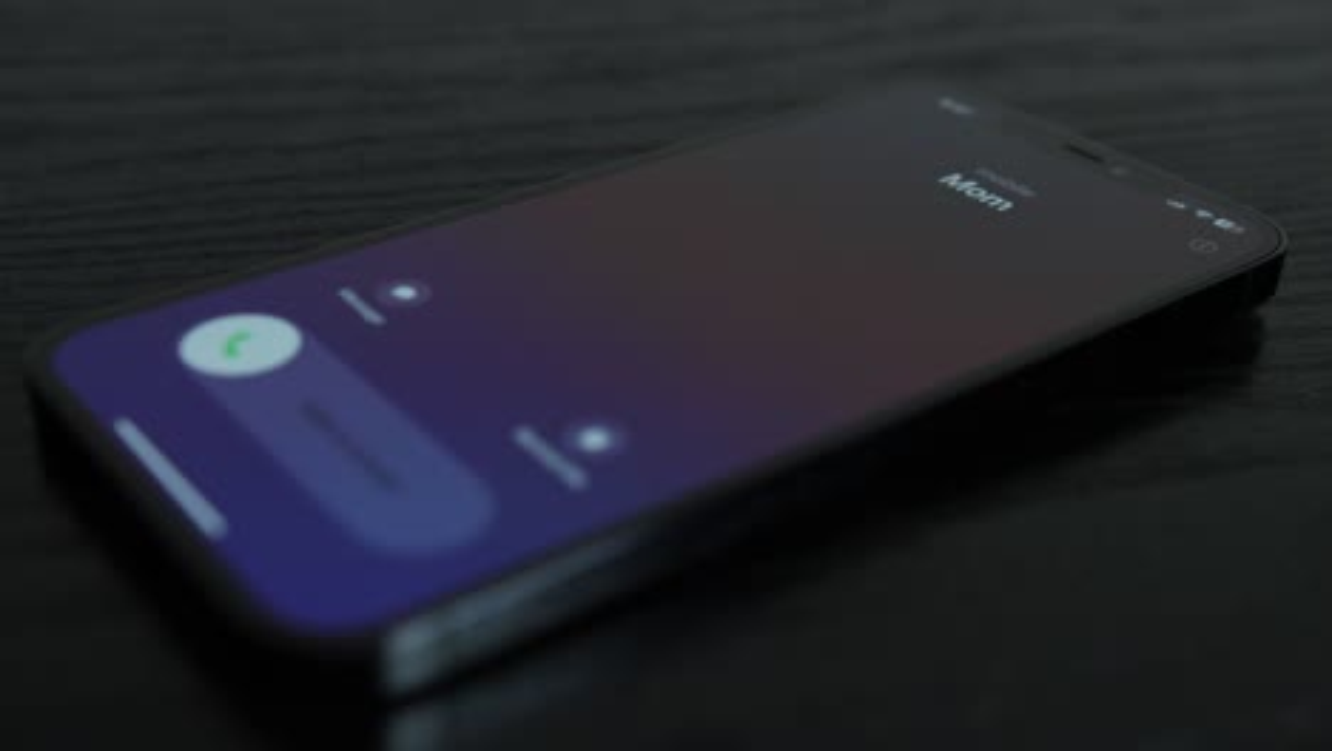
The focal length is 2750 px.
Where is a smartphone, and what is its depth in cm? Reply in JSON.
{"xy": [619, 365], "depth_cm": 27.7}
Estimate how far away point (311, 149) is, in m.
0.335
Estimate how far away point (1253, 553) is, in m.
0.267
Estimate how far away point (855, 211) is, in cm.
30.6
